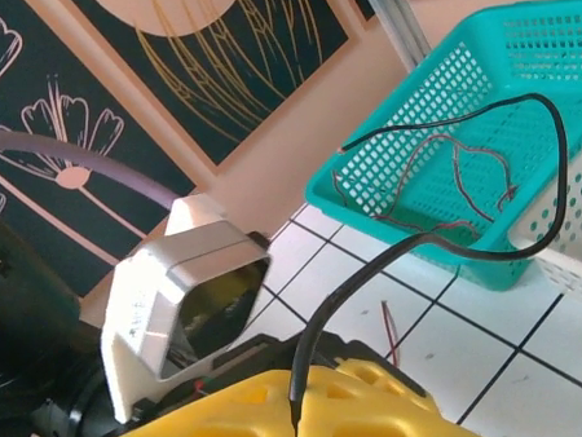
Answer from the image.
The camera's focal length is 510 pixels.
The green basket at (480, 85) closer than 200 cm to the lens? yes
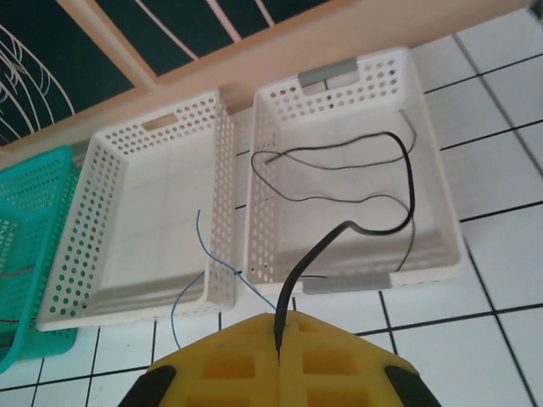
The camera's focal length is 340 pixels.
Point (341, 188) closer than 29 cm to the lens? no
